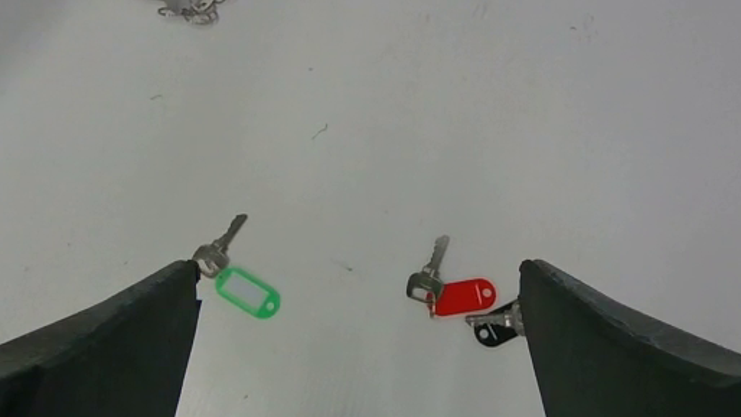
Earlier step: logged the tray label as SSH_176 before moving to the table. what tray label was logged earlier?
The label was SSH_176.
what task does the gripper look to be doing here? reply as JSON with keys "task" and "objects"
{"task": "picking up or sorting tagged keys", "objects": ["keys", "key tags"]}
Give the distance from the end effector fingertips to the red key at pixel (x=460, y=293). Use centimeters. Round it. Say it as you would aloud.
twenty-five centimetres
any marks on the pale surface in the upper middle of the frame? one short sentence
Yes, it has a few small, thin dark squiggles or specks on it.
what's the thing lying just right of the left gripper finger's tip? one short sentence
It's a metal key with a green plastic tag.
